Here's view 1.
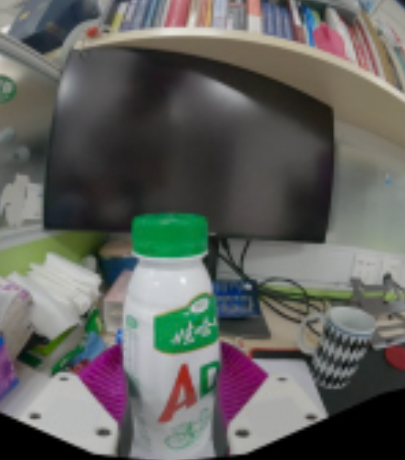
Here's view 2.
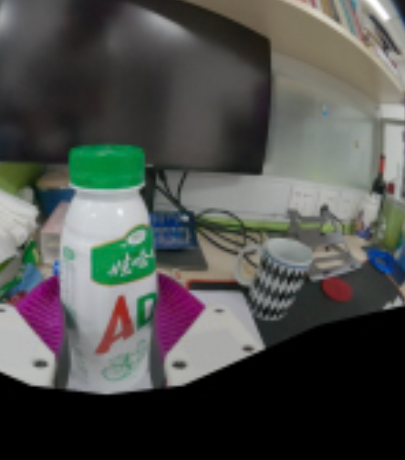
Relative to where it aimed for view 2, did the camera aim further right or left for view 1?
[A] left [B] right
A
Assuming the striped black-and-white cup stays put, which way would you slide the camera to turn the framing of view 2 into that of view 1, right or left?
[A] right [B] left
B
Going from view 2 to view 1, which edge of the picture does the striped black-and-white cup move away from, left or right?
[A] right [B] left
B
